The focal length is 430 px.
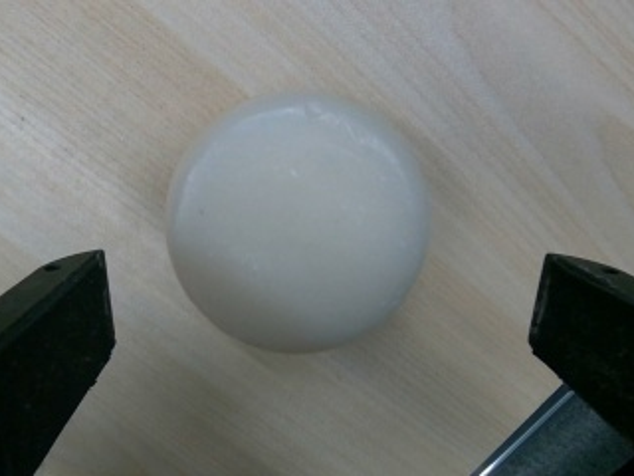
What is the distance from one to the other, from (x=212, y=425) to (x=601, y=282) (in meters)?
0.125

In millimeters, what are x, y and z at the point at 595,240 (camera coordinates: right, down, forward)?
(93, 1, 152)

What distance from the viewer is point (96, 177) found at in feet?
0.412

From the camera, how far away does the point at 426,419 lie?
159 millimetres

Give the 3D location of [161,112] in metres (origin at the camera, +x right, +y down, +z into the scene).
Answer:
(-0.046, -0.037, 0.124)

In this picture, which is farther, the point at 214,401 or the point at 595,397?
the point at 214,401

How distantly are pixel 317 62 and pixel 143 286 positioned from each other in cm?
8.8

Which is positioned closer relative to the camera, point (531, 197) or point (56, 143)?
point (56, 143)

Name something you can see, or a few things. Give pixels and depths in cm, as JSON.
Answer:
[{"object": "round white soap bar", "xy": [300, 219], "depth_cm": 10.0}]

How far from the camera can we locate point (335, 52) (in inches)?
5.02

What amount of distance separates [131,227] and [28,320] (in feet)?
0.236

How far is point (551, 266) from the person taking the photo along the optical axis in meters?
0.087

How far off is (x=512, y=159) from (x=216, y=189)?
0.316ft

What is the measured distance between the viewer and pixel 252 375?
5.77 inches

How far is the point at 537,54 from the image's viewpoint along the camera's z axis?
5.33 inches

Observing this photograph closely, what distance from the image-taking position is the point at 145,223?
5.14 inches

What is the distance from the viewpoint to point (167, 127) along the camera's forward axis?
125 mm

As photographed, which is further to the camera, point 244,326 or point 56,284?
point 244,326
